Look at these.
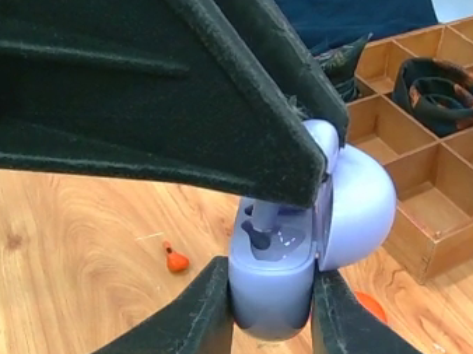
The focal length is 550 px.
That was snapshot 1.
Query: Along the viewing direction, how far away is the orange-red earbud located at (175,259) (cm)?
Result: 41.4 centimetres
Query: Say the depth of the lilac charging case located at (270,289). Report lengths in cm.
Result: 11.9 centimetres
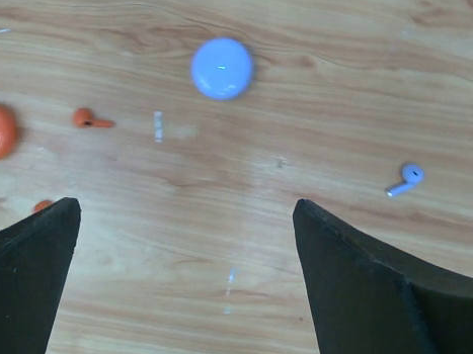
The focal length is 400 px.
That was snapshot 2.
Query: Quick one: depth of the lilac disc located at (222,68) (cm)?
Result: 30.7 centimetres
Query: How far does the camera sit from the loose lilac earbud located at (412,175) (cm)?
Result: 33.7 centimetres
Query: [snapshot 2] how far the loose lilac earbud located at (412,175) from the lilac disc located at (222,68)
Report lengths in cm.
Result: 17.9 centimetres
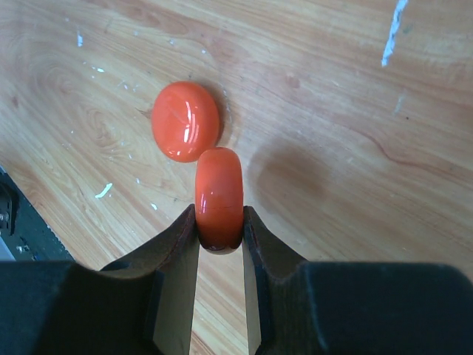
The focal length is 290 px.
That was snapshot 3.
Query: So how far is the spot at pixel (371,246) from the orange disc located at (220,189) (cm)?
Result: 7.8 centimetres
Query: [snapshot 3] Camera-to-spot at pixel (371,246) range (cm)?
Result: 13.5 centimetres
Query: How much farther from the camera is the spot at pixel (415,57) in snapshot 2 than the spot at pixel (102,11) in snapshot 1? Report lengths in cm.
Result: 23.2 centimetres
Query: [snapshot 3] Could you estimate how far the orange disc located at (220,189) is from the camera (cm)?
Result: 11.7 centimetres
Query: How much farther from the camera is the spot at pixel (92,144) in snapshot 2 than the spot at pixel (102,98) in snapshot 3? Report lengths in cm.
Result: 8.2 centimetres
